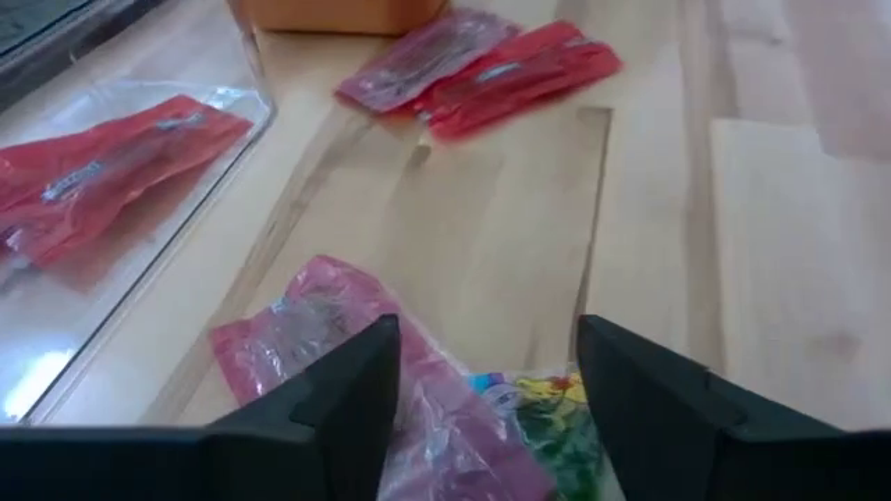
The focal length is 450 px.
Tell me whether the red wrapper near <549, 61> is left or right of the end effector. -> right
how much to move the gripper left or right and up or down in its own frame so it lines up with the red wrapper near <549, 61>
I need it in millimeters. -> right by 42, then up by 70
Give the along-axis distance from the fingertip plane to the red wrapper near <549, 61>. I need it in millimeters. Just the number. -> 162
